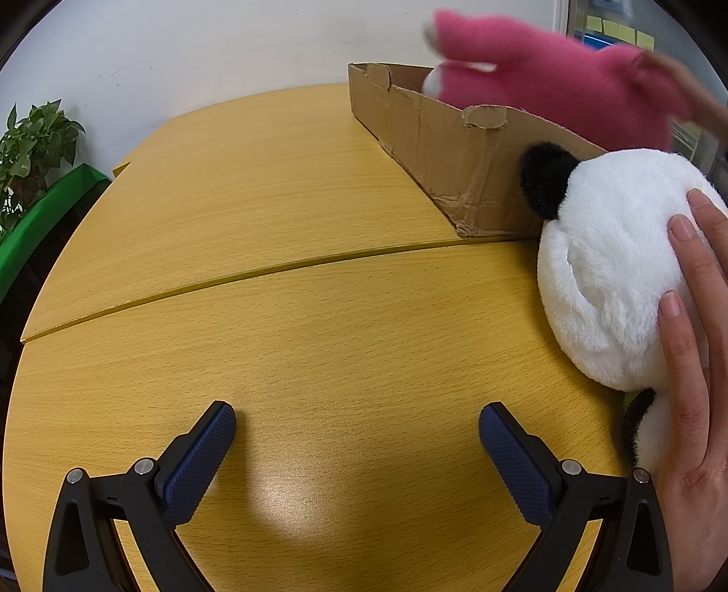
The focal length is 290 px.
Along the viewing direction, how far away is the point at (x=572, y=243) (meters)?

0.111m.

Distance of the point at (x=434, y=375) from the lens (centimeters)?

12.6cm.

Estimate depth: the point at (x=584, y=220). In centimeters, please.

10.2cm.

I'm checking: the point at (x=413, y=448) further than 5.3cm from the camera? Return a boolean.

True

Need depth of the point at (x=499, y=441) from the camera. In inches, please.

3.4in.

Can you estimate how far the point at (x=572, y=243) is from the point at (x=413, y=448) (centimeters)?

11.8cm.

